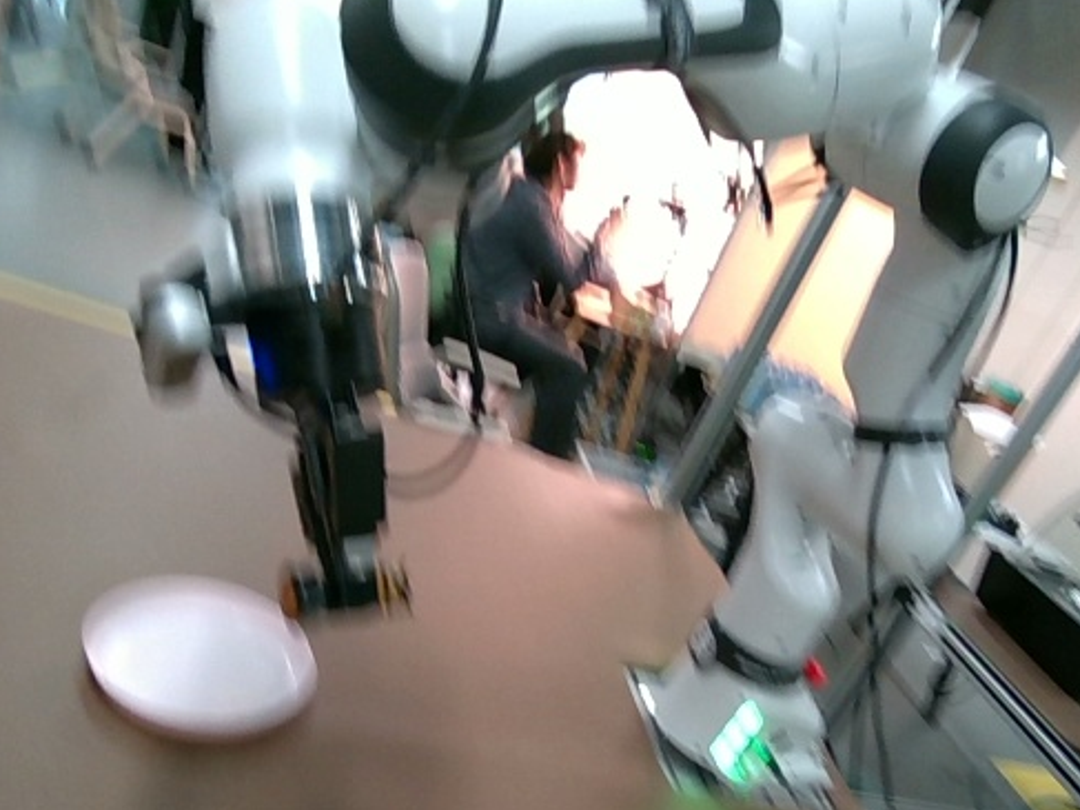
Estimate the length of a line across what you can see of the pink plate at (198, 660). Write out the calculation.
Real size ≈ 18.6 cm
Edges: (85, 659), (313, 659)
Apparent size = 313 − 85 = 228 px
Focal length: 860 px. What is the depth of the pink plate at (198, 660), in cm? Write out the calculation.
Distance from the camera = focal length × real size ÷ apparent size = 860 × 18.6 ÷ 228 = 70.2 cm
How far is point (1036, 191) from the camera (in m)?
0.636
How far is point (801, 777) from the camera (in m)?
1.005
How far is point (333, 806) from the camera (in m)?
0.683
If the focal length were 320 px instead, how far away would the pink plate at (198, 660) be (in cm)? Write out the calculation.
Distance from the camera = focal length × real size ÷ apparent size = 320 × 18.6 ÷ 228 = 26.1 cm
